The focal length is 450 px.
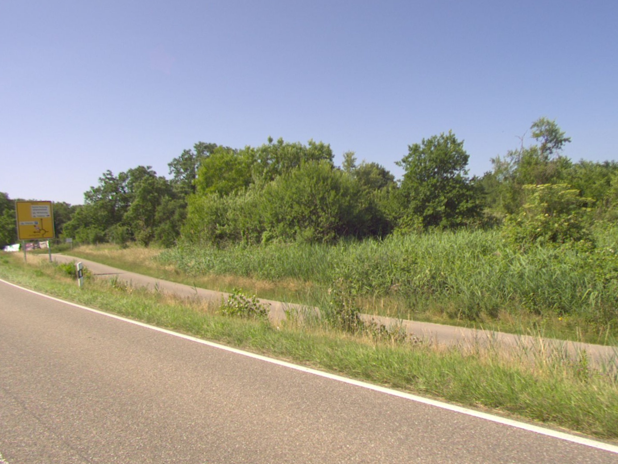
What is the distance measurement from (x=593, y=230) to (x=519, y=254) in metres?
4.57

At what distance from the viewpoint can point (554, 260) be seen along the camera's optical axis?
14.2 meters

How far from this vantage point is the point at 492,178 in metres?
31.1

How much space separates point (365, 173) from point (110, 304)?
41622 mm

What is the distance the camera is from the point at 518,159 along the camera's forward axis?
103 ft

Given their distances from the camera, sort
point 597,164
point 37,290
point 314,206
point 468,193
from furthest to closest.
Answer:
point 597,164
point 468,193
point 314,206
point 37,290

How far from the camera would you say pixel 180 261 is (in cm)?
3109

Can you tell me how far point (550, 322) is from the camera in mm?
12267

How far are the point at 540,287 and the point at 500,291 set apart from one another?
126 centimetres

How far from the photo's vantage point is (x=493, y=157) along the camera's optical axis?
31.5 metres

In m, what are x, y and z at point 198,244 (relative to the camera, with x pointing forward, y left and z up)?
(33.99, 8.24, -0.95)

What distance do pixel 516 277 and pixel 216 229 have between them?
25787 mm

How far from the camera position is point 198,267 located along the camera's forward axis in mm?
28959

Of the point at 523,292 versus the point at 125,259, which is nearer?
the point at 523,292

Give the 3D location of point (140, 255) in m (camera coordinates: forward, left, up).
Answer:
(41.75, 15.40, -2.09)

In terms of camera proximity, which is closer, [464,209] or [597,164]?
[464,209]

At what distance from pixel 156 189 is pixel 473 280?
74.4 m

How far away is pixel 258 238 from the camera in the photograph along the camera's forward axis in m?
29.0

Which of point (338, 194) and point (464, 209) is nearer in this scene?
point (338, 194)

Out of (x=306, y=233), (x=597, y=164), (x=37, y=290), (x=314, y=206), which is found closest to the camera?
(x=37, y=290)

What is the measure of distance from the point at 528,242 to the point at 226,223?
2116cm

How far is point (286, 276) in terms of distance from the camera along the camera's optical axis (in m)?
21.4

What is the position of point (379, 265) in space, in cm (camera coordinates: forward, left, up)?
(1811, -291, -134)
